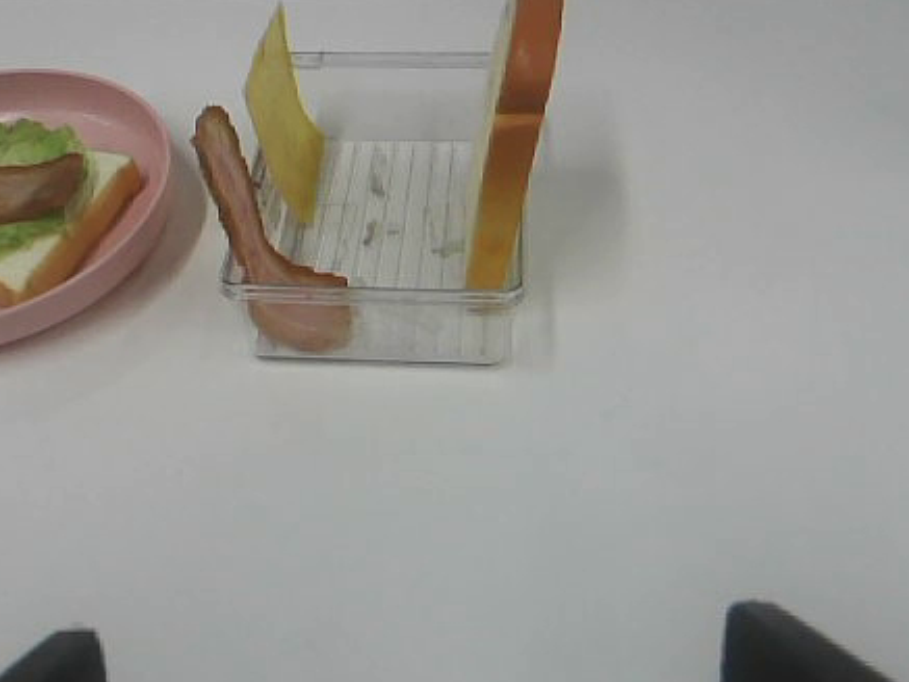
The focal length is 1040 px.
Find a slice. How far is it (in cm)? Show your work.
Position in the image: (521, 71)
Edge pixels: (488, 122), (539, 132)
Size in pixels = sqrt((539 - 488)**2 + (132 - 122)**2) = 52 px
True size ~ 2.1 cm
Distance from the camera = focal length * true size / size in pixels = 1040 * 2.1 / 52 = 42.0 cm
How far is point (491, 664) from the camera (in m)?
0.38
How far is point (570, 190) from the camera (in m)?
0.56
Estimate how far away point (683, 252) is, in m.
0.52
